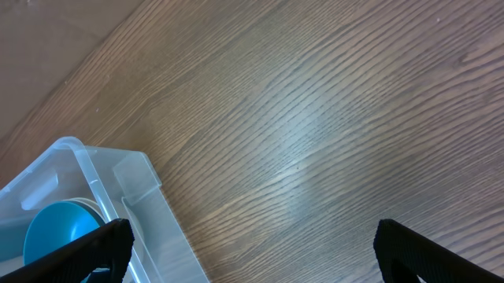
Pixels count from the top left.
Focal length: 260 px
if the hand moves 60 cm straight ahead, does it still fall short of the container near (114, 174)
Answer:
No
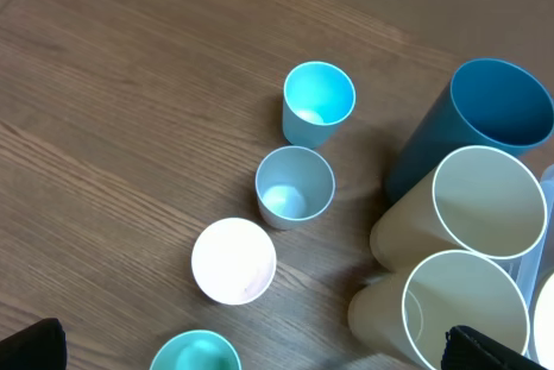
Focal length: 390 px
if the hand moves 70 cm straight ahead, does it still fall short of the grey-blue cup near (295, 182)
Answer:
No
